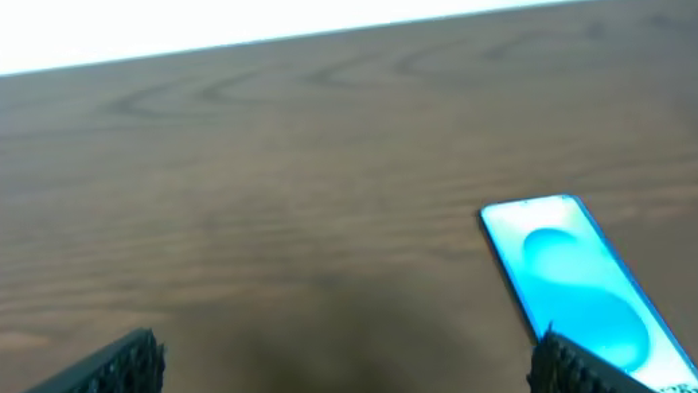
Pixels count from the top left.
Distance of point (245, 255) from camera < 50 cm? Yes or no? Yes
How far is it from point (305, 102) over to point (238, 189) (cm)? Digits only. 12.4
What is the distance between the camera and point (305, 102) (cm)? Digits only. 42.3
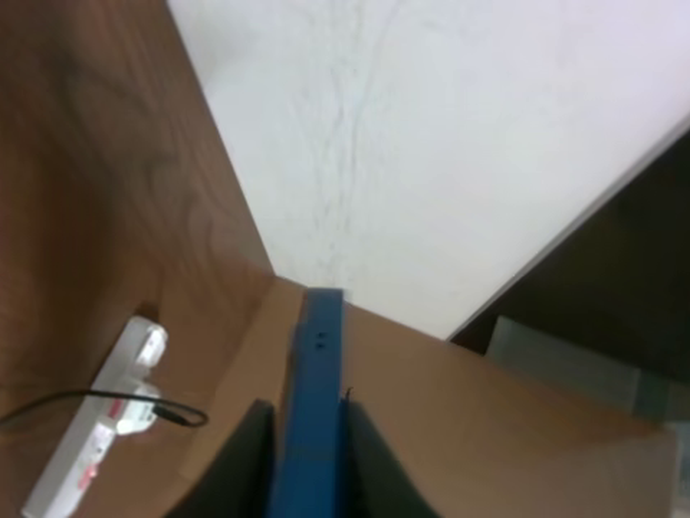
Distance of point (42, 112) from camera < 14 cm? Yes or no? No
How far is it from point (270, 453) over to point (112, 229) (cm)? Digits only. 36.4
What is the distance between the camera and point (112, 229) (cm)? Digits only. 38.4
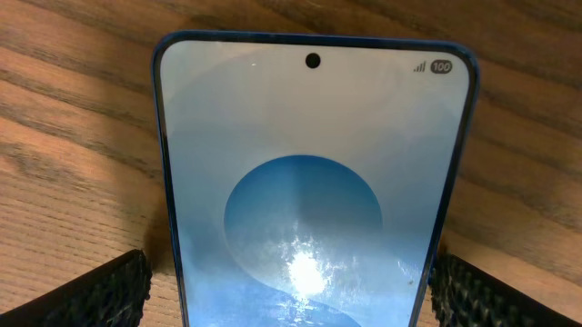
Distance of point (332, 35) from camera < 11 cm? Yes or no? Yes
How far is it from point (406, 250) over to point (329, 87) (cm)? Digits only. 5.1
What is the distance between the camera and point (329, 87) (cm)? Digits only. 6.9
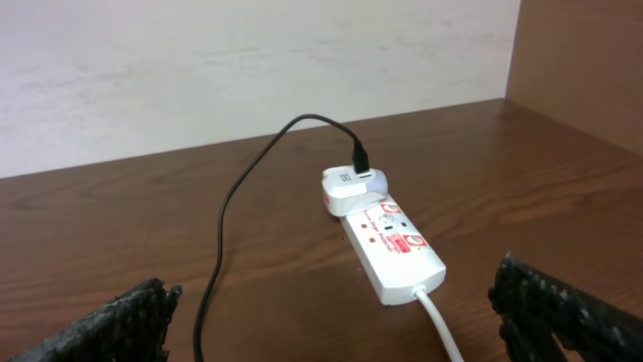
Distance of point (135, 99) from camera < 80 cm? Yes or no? Yes
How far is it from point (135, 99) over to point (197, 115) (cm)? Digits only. 9.8
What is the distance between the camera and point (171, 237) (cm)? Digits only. 37.8
